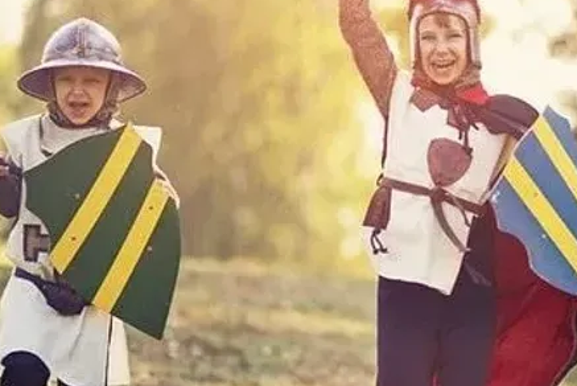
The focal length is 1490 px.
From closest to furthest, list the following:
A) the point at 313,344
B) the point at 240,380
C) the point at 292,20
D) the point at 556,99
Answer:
the point at 240,380, the point at 313,344, the point at 556,99, the point at 292,20

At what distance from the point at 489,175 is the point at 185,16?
19.5m

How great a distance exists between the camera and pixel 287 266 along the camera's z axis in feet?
76.8

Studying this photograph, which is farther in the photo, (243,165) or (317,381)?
(243,165)

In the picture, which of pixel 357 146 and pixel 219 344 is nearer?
pixel 219 344

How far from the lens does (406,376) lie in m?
5.17

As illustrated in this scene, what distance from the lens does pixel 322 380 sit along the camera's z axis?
1029 centimetres

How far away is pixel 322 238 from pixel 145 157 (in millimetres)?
23164

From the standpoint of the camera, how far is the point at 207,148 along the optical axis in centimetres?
2543

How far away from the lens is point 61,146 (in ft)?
18.2

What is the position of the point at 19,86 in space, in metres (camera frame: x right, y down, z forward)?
(-1.05, -0.42, 5.95)

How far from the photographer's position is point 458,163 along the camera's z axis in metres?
5.32

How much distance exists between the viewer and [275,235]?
2775 cm

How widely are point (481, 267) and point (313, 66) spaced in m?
20.4

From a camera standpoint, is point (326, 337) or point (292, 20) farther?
point (292, 20)

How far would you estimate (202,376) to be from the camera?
31.0ft

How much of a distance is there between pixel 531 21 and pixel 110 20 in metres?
8.40

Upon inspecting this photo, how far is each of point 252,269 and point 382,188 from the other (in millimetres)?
13688

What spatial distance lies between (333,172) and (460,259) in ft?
72.5

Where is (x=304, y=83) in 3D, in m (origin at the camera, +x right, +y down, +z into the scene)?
(0.27, -1.87, 25.66)

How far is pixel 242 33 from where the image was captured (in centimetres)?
2485

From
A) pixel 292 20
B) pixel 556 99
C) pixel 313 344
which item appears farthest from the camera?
pixel 292 20

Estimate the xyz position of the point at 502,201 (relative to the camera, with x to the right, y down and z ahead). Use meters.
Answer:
(0.77, 0.03, 5.34)
